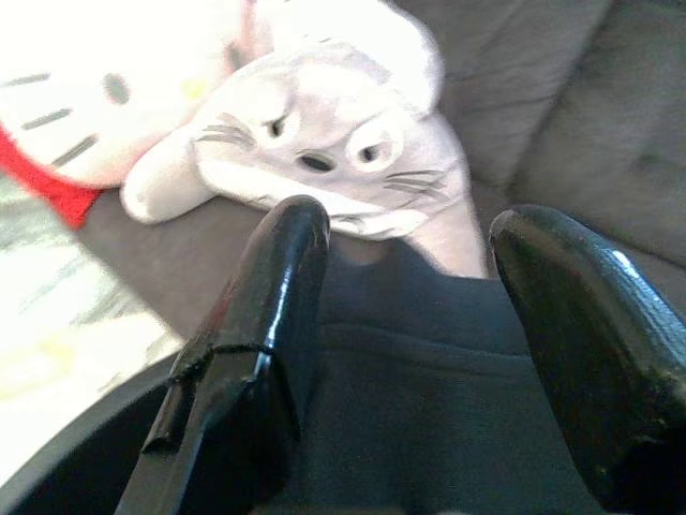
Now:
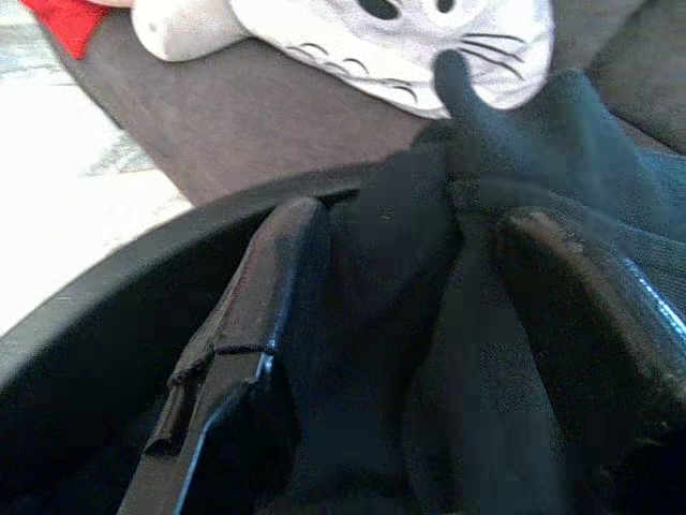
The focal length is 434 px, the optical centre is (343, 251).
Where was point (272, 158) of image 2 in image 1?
hidden
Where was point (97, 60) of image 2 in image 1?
[94, 229]
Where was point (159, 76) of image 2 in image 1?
[146, 235]
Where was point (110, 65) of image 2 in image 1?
[105, 231]
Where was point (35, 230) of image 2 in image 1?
[34, 384]
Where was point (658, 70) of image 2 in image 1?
[565, 173]
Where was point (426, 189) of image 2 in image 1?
hidden
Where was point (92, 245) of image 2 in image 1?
[89, 392]
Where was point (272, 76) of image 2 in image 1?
[242, 223]
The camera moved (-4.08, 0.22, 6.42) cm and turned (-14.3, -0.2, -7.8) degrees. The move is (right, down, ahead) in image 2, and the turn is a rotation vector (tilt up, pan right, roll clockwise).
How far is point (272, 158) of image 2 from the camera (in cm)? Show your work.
In image 1: hidden, so can't triangulate
Depth by eye ≈ 52.1 cm
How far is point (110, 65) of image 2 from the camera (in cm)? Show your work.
In image 1: (105, 231)
Lens distortion: small
Corrected for the turn = (105, 231) rotated by (14.3, 0.2, 7.8) degrees = (107, 85)
Shift in y = 85 − 65 = 20 px
Pixels from centre = 85 − 251 = -166 px
Depth = (focal length × move down − pixels from centre × move ahead) / shift = (434 × 0.22 − (-166) × 6.42) / 20 = (95.48 − (-1065.72)) / 20 = 1161.2 / 20 = 58.1 cm
